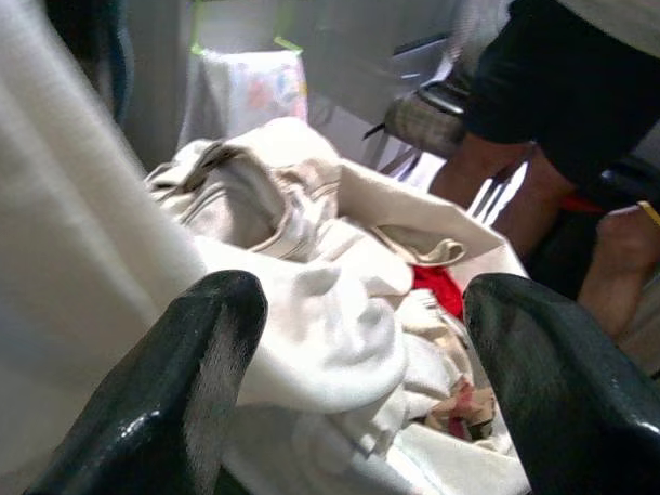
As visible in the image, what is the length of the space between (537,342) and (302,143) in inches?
14.55

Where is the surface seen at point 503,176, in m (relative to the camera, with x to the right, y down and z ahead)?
(0.443, -0.183, 1.117)

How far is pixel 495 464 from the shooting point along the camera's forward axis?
338 millimetres

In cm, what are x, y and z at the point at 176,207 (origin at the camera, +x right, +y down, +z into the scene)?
(-10.1, -2.6, 28.8)

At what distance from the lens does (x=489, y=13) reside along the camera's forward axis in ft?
3.488

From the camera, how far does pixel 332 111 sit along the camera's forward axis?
902mm

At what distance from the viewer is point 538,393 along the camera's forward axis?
73mm

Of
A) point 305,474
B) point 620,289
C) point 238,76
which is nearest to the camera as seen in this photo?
point 305,474

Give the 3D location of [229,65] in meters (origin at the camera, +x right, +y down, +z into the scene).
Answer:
(-0.115, -0.209, 0.499)

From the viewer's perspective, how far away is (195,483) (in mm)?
66

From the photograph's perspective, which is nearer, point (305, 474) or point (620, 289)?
point (305, 474)

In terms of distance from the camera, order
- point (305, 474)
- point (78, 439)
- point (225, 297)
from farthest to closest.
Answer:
point (305, 474) → point (225, 297) → point (78, 439)

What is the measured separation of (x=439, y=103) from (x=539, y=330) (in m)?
1.210

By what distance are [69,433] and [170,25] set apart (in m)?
0.506

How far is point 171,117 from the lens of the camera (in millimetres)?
535

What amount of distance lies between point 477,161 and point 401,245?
57.1 cm

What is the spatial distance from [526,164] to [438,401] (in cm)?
82.8

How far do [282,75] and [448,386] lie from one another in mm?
425

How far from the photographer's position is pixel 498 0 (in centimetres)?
103.7

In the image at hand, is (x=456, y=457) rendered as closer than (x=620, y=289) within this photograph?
Yes

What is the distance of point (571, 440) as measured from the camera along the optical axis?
2.54 inches

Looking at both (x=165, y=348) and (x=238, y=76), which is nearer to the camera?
(x=165, y=348)

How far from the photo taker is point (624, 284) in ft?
2.871
